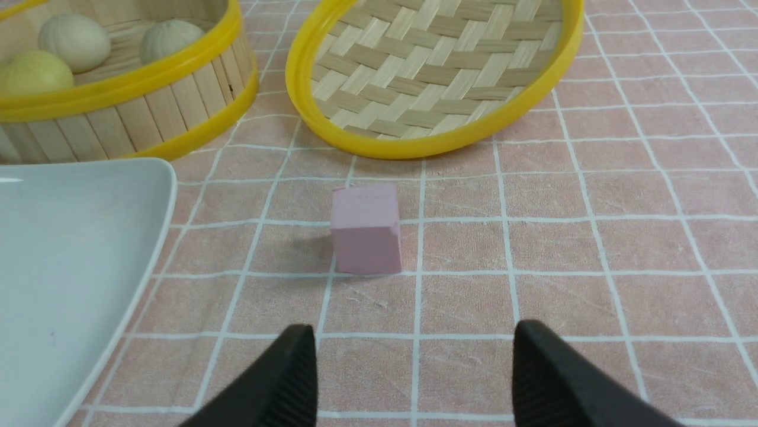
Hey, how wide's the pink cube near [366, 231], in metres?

About 0.035 m, judging by the image.

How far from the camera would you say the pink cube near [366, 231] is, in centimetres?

About 26.9 cm.

